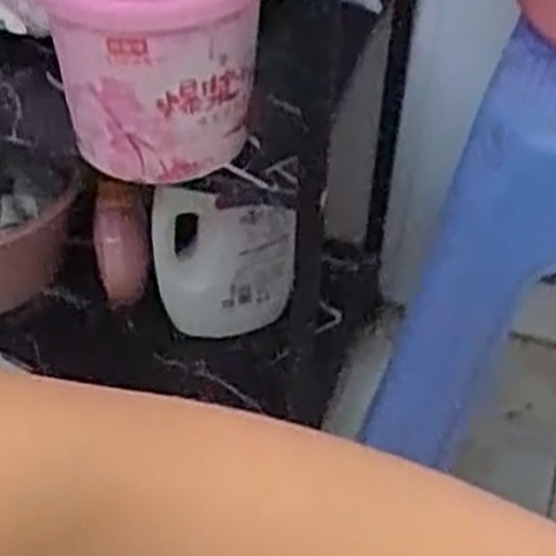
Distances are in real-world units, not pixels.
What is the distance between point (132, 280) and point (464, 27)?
35.9cm

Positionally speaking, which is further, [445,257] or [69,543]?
[445,257]

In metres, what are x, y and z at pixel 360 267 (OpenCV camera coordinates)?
(0.082, -0.009, 1.038)

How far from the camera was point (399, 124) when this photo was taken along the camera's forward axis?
93.0 cm

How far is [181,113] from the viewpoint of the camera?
0.595 meters

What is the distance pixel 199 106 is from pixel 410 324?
18.2 cm

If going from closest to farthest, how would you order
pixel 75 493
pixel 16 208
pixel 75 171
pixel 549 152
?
pixel 75 493, pixel 549 152, pixel 75 171, pixel 16 208

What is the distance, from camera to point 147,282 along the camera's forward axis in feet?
3.077

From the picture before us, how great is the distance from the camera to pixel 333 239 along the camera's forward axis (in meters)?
1.021

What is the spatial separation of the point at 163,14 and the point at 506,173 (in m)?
0.199

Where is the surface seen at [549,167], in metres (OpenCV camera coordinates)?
(0.137, -0.055, 0.534)

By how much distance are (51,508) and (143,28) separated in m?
0.377

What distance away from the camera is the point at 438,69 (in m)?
0.882

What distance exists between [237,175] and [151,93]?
84 mm

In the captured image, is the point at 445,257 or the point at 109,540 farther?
the point at 445,257

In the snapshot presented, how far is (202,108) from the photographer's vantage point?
59.2cm

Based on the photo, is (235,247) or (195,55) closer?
(195,55)

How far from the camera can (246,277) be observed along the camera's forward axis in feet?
2.924

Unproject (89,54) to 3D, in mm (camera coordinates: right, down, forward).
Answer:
(-106, -124, 570)

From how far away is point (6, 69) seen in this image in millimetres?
777

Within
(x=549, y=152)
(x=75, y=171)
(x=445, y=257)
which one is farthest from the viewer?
(x=75, y=171)

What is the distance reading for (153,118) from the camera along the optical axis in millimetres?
598

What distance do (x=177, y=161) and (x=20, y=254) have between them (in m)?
0.359
